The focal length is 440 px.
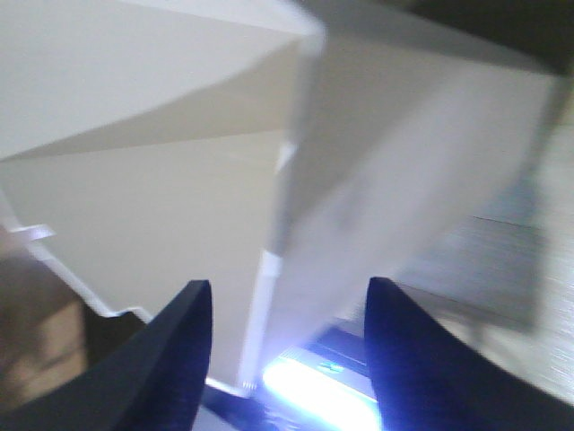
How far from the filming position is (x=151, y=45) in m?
0.400

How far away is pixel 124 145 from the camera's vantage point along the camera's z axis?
17.71 inches

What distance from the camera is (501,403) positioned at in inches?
2.52

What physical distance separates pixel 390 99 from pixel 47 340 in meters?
1.277

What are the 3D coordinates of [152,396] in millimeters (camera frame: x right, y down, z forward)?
(-22, 31, 71)

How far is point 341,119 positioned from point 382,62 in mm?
19

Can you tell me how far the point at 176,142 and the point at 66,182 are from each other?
139 mm

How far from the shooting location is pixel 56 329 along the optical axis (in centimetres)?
116.2

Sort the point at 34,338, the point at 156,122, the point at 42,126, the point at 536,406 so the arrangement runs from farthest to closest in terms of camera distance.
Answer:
the point at 34,338 → the point at 156,122 → the point at 42,126 → the point at 536,406

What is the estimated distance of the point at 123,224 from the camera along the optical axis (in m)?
0.343

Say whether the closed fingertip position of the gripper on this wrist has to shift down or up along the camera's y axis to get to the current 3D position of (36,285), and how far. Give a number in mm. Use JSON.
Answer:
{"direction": "down", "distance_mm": 172}

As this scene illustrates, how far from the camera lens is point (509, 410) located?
0.203 feet

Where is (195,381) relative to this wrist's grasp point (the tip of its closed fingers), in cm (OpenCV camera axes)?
(-2.1, 1.1, -2.0)

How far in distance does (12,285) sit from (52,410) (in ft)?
3.746

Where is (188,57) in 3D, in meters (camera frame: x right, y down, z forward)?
(-0.098, -0.142, 0.437)

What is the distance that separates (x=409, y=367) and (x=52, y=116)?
40.0cm

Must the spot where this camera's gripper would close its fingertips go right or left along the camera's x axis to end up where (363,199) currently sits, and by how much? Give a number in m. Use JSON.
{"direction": "right", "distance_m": 0.024}

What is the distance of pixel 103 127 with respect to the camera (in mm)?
422

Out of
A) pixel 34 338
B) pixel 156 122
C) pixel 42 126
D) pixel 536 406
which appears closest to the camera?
pixel 536 406

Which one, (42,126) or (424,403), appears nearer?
(424,403)

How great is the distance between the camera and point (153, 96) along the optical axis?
1.428 feet

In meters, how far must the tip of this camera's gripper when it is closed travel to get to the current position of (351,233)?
0.038

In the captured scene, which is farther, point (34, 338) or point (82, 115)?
point (34, 338)

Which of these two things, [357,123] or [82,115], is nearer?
[357,123]

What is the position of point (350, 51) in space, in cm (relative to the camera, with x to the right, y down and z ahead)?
(1.4, -3.5, 10.3)

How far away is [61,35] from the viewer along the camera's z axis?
0.357 metres
